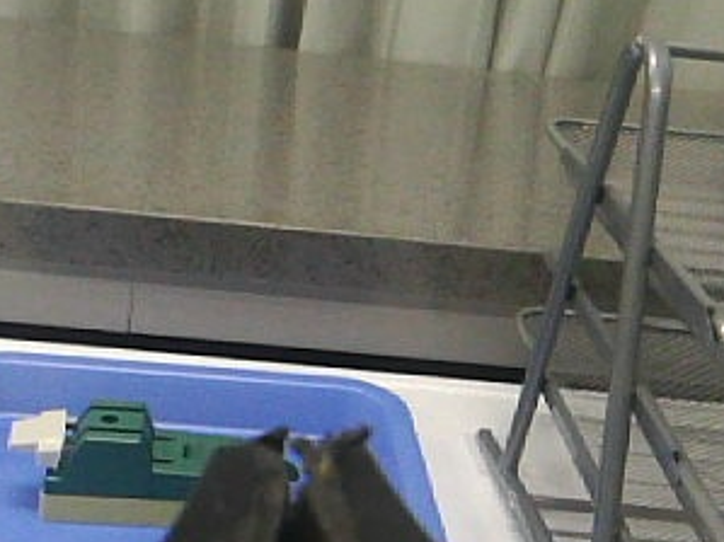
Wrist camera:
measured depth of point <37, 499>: 58.8 centimeters.
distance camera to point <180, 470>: 57.8 centimeters.
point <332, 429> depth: 69.0 centimeters.
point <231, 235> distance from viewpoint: 74.1 centimeters.
